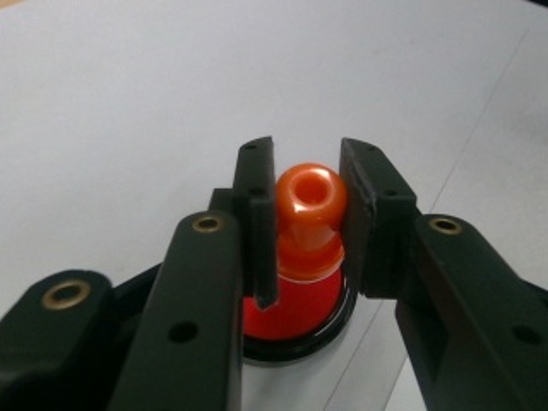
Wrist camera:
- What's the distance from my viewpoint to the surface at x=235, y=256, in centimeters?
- about 6.7 cm
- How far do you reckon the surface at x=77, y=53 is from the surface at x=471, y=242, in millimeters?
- about 245 mm
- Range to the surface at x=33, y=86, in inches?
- about 8.2 in
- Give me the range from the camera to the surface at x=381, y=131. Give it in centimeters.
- about 21.9 cm
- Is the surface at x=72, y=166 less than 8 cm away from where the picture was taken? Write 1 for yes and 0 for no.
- 0
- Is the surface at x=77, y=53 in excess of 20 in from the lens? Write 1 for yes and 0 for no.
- 0
